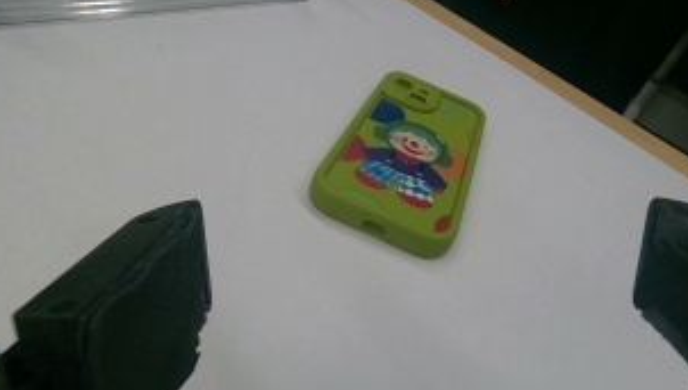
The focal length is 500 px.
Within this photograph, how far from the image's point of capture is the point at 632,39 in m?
1.472

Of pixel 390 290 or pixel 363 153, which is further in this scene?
pixel 363 153

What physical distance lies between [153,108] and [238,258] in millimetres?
107

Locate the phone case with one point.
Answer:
(399, 160)

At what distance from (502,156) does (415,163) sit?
0.275ft

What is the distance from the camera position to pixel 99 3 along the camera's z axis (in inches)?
12.85

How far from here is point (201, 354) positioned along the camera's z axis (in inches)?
6.78

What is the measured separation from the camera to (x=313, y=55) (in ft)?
1.157

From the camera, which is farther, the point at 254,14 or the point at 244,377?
the point at 254,14

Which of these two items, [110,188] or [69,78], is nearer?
[110,188]

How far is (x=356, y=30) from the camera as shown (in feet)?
1.334

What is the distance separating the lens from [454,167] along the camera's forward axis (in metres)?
0.275

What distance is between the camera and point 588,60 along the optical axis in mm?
1598

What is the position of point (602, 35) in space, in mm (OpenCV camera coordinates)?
(845, -521, 1546)

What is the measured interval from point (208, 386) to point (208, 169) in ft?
0.352

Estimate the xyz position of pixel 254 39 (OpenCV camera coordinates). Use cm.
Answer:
(-6.2, -10.8, 34.7)

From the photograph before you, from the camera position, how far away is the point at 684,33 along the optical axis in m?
1.348

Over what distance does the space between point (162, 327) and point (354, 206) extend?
16.7cm
